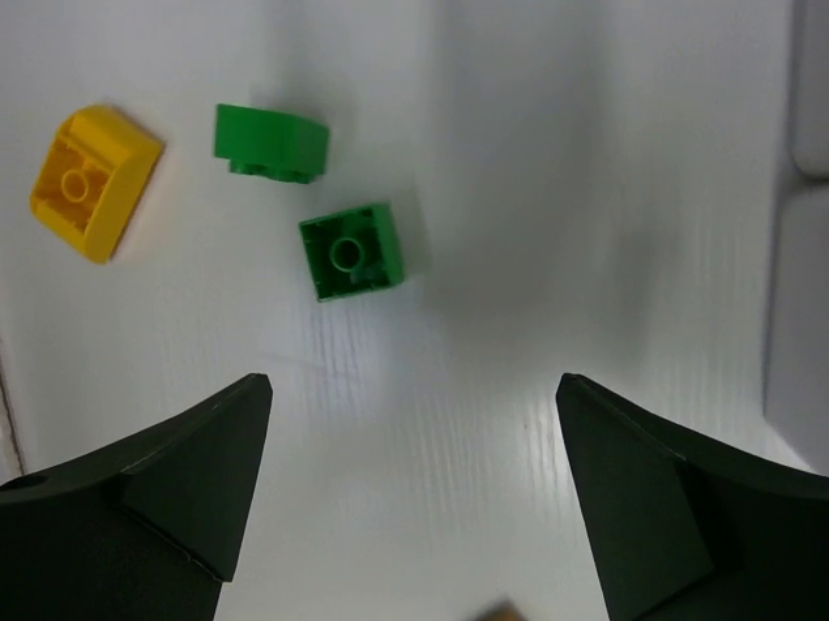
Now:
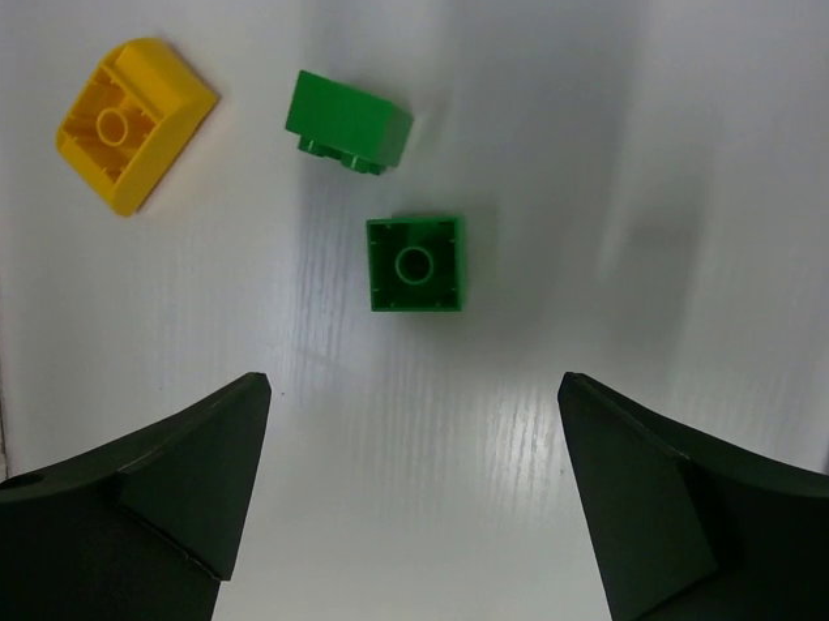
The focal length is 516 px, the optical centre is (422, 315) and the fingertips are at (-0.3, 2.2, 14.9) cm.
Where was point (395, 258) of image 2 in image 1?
[330, 251]
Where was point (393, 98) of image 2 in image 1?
[306, 114]
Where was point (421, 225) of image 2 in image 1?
[347, 217]
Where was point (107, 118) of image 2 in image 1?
[69, 178]
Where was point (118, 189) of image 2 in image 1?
[87, 239]
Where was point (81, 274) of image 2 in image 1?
[71, 322]
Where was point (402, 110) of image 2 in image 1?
[316, 122]
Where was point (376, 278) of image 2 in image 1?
[316, 272]
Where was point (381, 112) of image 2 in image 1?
[291, 125]
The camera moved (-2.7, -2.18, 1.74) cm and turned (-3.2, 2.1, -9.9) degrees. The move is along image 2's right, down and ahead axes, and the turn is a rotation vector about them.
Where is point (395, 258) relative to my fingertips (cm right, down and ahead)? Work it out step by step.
In image 1: (330, 251)
Lens distortion: small
With the camera's turn undone = (330, 251) rotated by (3.2, -2.1, 9.9) degrees = (325, 204)
Parallax in x = 325 - 395 = -70 px
Pixels from centre = 325 - 422 = -97 px
Depth = (focal length * move right - pixels from centre * move ahead) / parallax = (516 * (-2.7) - (-97) * 1.74) / (-70) = (-1393.2 - (-168.78)) / (-70) = -1224.42 / (-70) = 17.5 cm
Right of the camera = (x - centre x) * depth / focal length = (395 - 422) * 17.5 / 516 = -0.9 cm
Down from the camera = (y - centre y) * depth / focal length = (258 - 315) * 17.5 / 516 = -1.9 cm
From the fingertips = (right, down, depth) - fingertips = (-0.9, -1.9, 17.5) - (-0.3, 2.2, 14.9) = (-0.6, -4.1, 2.6) cm
Between the fingers? no
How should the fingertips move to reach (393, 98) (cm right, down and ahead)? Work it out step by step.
In image 1: (306, 114)
Lens distortion: small
With the camera's turn undone = (306, 114) rotated by (3.2, -2.1, 9.9) degrees = (323, 59)
Parallax in x = 323 - 393 = -70 px
Pixels from centre = 323 - 422 = -99 px
Depth = (focal length * move right - pixels from centre * move ahead) / parallax = (516 * (-2.7) - (-99) * 1.74) / (-70) = (-1393.2 - (-172.26)) / (-70) = -1220.94 / (-70) = 17.4 cm
Right of the camera = (x - centre x) * depth / focal length = (393 - 422) * 17.4 / 516 = -1.0 cm
Down from the camera = (y - centre y) * depth / focal length = (98 - 315) * 17.4 / 516 = -7.3 cm
From the fingertips = (right, down, depth) - fingertips = (-1.0, -7.3, 17.4) - (-0.3, 2.2, 14.9) = (-0.7, -9.5, 2.5) cm
Between the fingers? no
